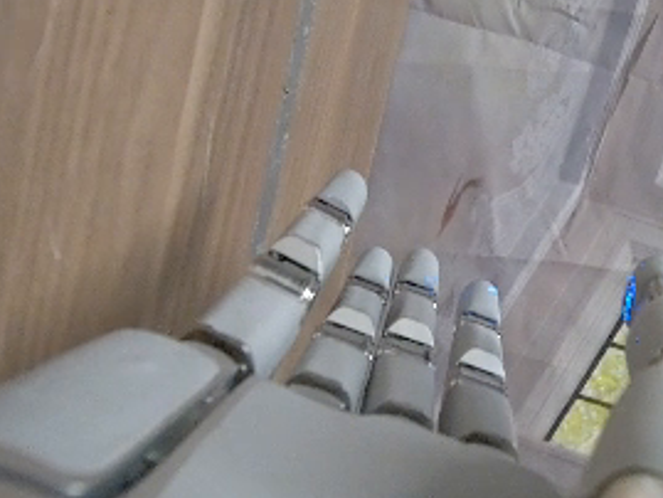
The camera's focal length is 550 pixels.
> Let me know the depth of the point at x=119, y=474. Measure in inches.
2.5
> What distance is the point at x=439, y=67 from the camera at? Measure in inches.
19.7
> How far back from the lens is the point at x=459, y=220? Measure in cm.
49.6
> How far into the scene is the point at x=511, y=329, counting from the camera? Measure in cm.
49.2
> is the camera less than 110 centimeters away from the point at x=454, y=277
Yes
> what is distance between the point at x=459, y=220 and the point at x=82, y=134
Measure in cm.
39.3
